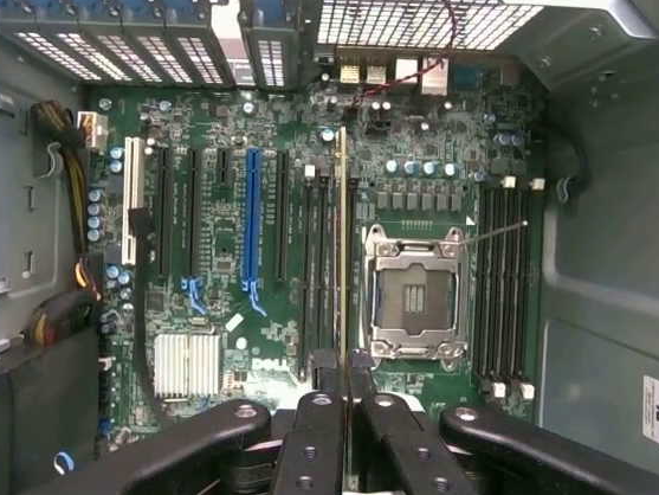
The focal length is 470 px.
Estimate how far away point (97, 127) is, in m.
0.30
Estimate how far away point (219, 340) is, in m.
0.33
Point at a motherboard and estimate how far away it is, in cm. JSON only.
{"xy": [322, 214], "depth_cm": 32.6}
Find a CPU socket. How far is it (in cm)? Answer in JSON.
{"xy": [414, 277], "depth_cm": 32.8}
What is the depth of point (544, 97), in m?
0.33
